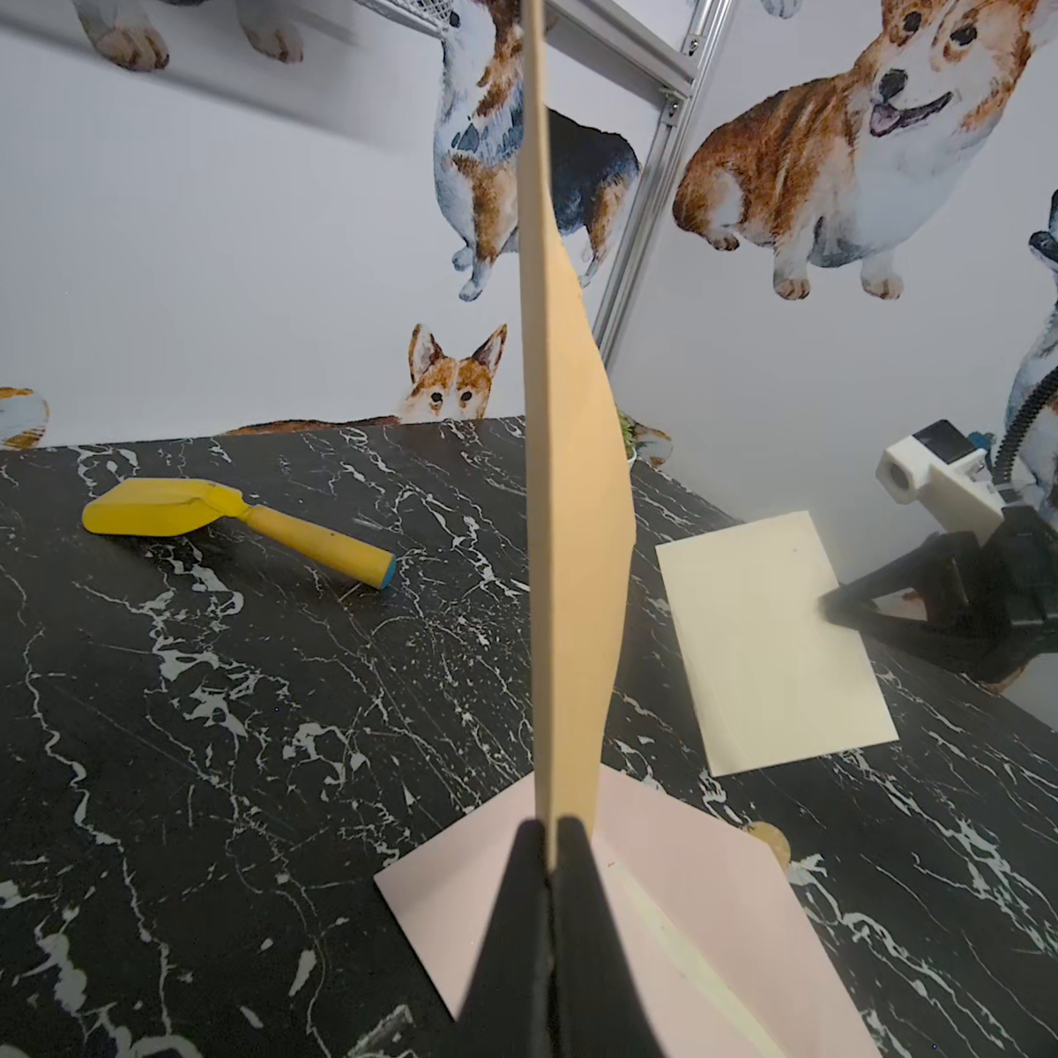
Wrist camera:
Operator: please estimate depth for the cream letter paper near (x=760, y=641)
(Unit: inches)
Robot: approximately 13.9 inches
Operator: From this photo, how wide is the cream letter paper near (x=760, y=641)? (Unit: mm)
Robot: approximately 93 millimeters
